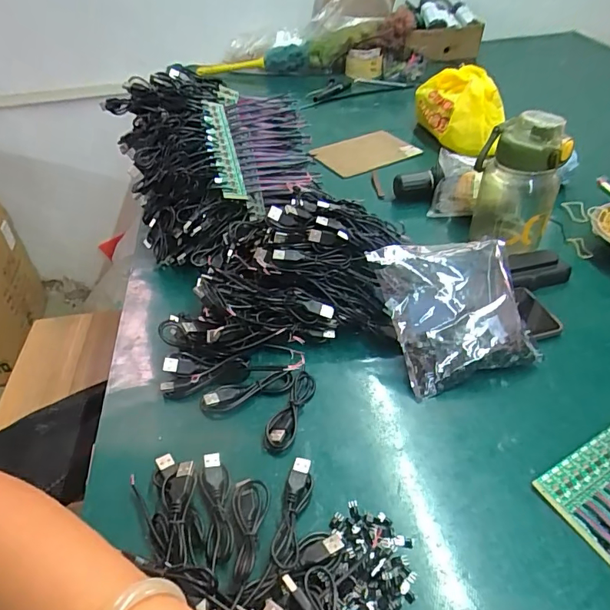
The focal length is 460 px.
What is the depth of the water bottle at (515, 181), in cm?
55.5
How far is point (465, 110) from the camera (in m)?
0.740
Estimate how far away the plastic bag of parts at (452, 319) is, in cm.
46.1
